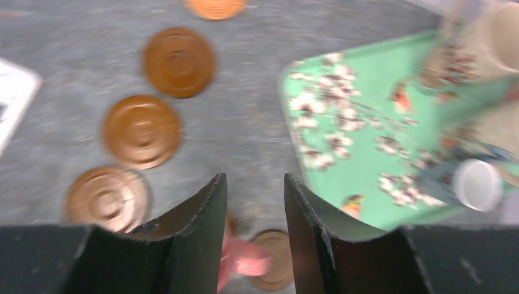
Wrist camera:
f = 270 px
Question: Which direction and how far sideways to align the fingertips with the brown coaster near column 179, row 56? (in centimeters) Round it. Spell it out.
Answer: Twelve centimetres to the left.

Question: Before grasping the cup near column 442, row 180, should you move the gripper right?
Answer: Yep.

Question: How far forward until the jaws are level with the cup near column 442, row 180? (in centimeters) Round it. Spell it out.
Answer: Thirteen centimetres.

